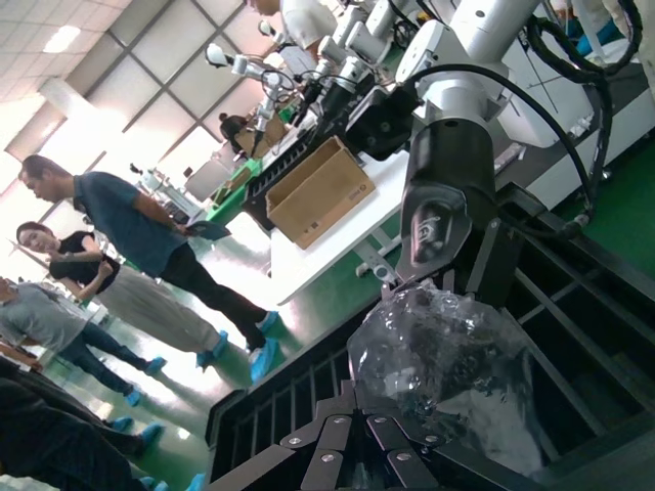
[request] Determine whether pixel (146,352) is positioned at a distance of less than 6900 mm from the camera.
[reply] Yes.
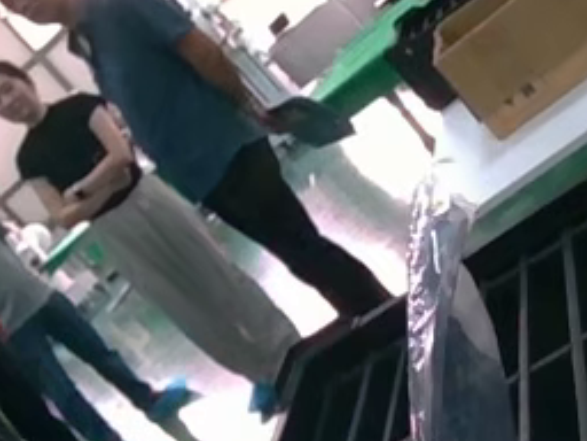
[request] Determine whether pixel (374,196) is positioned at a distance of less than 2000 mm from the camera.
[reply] No.
